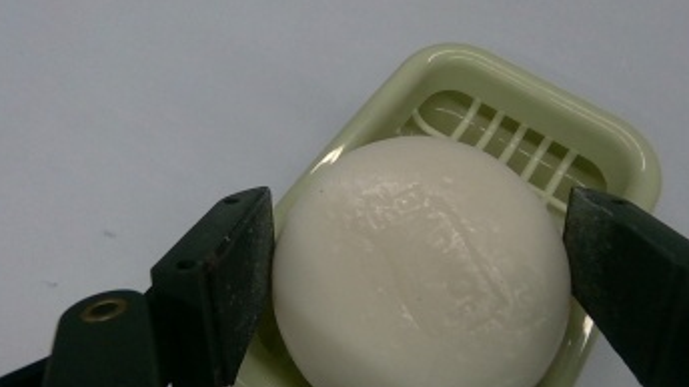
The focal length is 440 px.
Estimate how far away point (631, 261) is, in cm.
7.6
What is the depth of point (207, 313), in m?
0.07
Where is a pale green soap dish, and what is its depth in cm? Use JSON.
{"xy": [457, 95], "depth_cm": 14.9}
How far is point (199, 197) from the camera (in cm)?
15.5
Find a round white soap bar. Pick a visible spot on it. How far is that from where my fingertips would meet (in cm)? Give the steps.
Where the fingertips would meet: pixel (416, 225), depth ≈ 11.2 cm
Round white soap bar: pixel (421, 265), depth ≈ 7.6 cm
Ahead = object depth - fingertip depth = 7.6 - 11.2 = -3.6 cm
Right of the fingertips ≈ -0.2 cm
Down from the fingertips ≈ 0.5 cm
Total distance = sqrt(ahead^2 + right^2 + down^2) = sqrt((-3.6)^2 + (-0.2)^2 + 0.5^2) = 3.6 cm
